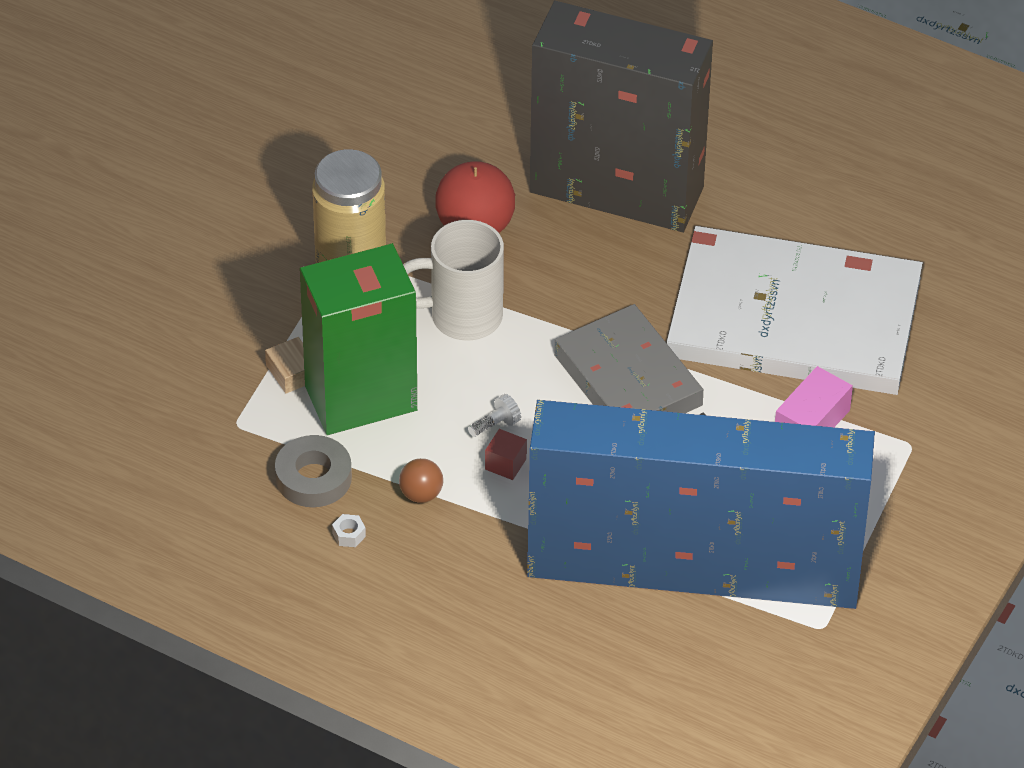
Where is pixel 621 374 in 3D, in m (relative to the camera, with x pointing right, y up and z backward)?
(0.100, 0.009, -3.786)

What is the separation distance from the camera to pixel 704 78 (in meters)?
3.828

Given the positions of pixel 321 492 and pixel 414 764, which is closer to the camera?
pixel 414 764

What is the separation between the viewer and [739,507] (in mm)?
3555

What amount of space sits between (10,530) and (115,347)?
23.1 centimetres

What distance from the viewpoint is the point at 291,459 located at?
3725 millimetres

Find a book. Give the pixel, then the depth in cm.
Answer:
(795, 309), 384.3 cm

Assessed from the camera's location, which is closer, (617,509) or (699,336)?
(617,509)

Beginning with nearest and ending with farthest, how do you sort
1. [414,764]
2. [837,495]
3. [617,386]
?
1. [414,764]
2. [837,495]
3. [617,386]

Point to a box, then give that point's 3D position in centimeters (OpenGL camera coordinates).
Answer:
(359, 338), at (-13.5, 4.0, -368.2)

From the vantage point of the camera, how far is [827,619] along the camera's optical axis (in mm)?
3637

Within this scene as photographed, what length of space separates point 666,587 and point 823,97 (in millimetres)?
631

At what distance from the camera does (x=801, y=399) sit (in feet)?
12.317

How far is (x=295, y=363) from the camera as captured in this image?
379.4cm

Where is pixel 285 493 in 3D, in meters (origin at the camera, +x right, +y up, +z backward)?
(-0.203, -0.098, -3.715)

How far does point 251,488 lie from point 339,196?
0.935 ft

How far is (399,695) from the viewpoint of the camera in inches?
140.96

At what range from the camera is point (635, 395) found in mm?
3770

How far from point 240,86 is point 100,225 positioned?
0.733ft
